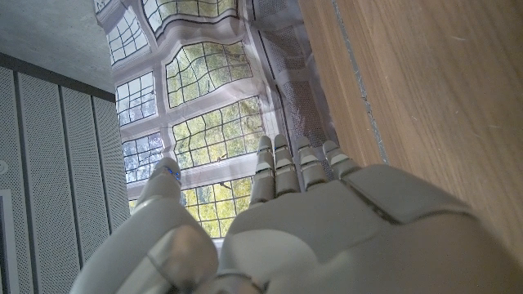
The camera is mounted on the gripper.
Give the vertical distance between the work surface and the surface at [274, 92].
~15.5 cm
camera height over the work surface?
~14.5 cm
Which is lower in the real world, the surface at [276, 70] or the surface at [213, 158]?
the surface at [276, 70]
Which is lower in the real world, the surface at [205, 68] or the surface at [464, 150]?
the surface at [464, 150]
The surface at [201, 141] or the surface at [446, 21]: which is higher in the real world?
the surface at [201, 141]
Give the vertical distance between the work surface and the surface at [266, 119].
~19.9 cm
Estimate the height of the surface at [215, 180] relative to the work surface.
~41.6 cm
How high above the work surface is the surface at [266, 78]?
~16.9 cm
